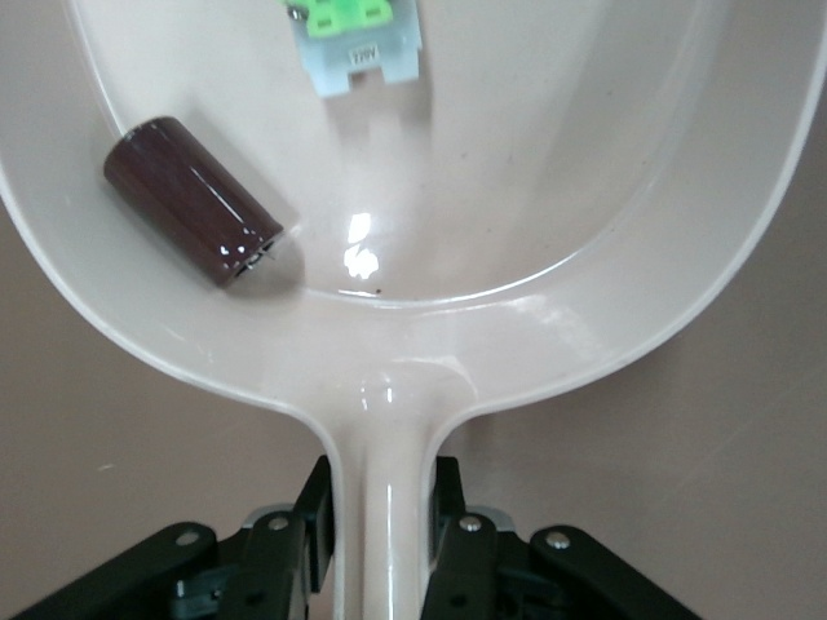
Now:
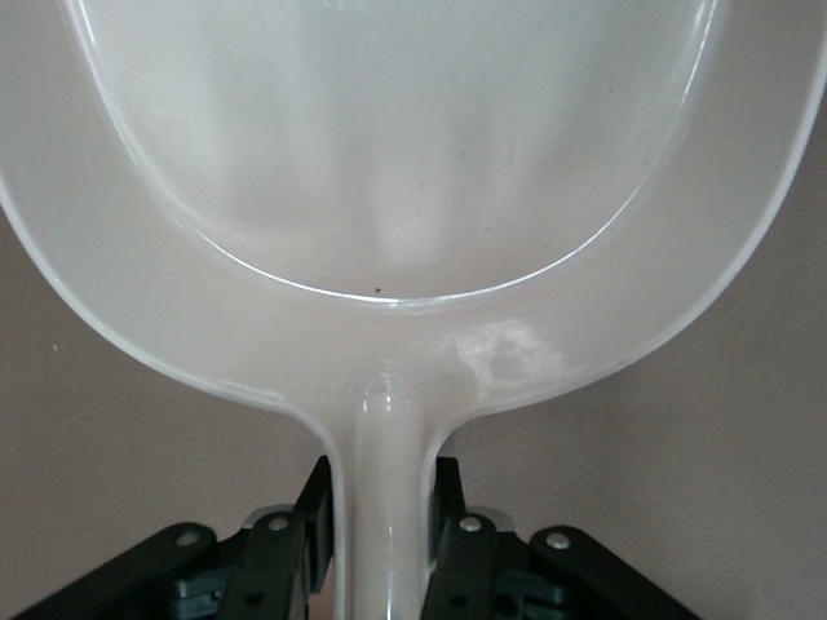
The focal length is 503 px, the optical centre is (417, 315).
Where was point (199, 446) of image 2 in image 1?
hidden
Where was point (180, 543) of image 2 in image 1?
on the gripper
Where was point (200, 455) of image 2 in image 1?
hidden
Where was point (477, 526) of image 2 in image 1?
on the gripper
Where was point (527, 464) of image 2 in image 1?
[595, 520]
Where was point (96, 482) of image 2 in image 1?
[233, 489]
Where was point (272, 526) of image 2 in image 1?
on the gripper
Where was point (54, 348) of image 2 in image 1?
hidden
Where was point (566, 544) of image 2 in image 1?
on the gripper
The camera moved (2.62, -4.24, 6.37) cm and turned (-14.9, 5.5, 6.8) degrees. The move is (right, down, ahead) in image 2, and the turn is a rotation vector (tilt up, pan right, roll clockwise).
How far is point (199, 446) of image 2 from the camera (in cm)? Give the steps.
In image 1: hidden, so can't triangulate
Depth by eye ≈ 23.5 cm
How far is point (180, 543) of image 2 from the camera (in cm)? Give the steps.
In image 1: it moves with the camera, so can't triangulate
Depth by eye ≈ 10.8 cm
